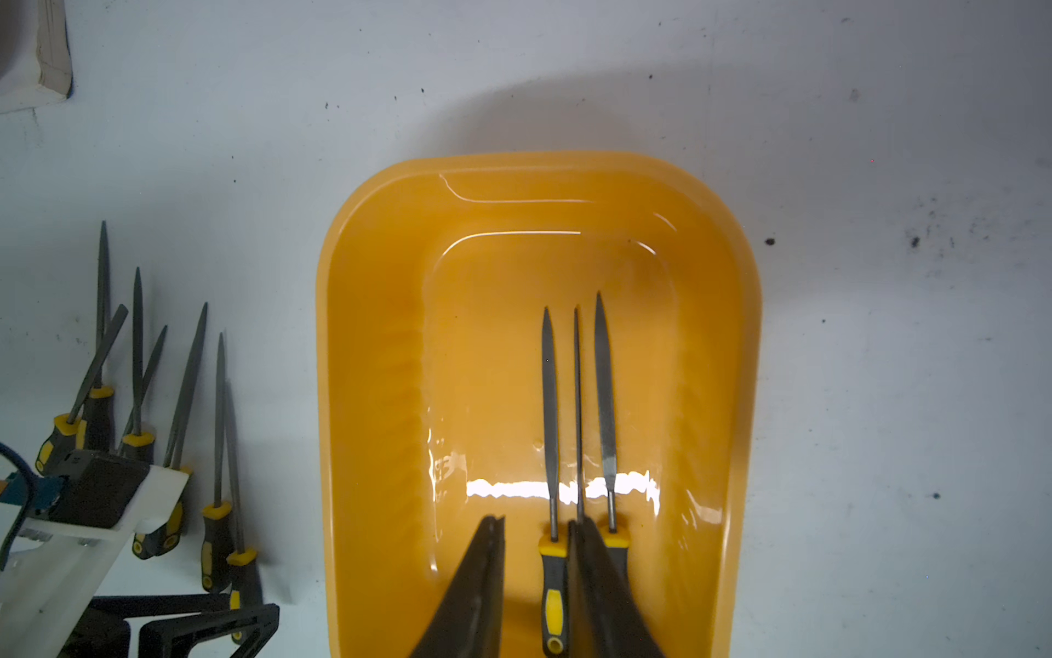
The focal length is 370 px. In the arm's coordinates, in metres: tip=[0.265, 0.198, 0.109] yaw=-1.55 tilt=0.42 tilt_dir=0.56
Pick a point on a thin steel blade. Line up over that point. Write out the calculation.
Thin steel blade: at (604, 371)
Going straight down, the gripper lands at: (573, 407)
Error right in the picture ≈ 0.015 m
Error up in the picture ≈ 0.020 m
Picture right, in the arm's axes = (cos(yaw), sin(yaw)) = (cos(-1.55), sin(-1.55)) = (0.021, -1.000)
Picture up, in the arm's axes = (-sin(yaw), cos(yaw)) = (1.000, 0.021)
Move = error right × picture right + error up × picture up = 0.015 × (0.021, -1.000) + 0.020 × (1.000, 0.021) = (0.020, -0.015) m
New position = tip + move = (0.265, 0.198) + (0.020, -0.015) = (0.285, 0.183) m
Distance to move = √(0.020² + (-0.015)²) = 0.025 m
Already lined up (within 0.02 m)? 0.025 ≥ 0.02, so no
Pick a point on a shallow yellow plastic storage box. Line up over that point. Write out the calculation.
Shallow yellow plastic storage box: at (462, 243)
Going straight down, the gripper lands at: (573, 407)
Error right in the picture ≈ -0.063 m
Error up in the picture ≈ 0.082 m
Picture right, in the arm's axes = (cos(yaw), sin(yaw)) = (cos(-1.55), sin(-1.55)) = (0.021, -1.000)
Picture up, in the arm's axes = (-sin(yaw), cos(yaw)) = (1.000, 0.021)
Move = error right × picture right + error up × picture up = -0.063 × (0.021, -1.000) + 0.082 × (1.000, 0.021) = (0.081, 0.065) m
New position = tip + move = (0.265, 0.198) + (0.081, 0.065) = (0.346, 0.263) m
Distance to move = √(0.081² + 0.065²) = 0.104 m
Already lined up (within 0.02 m)? 0.104 ≥ 0.02, so no
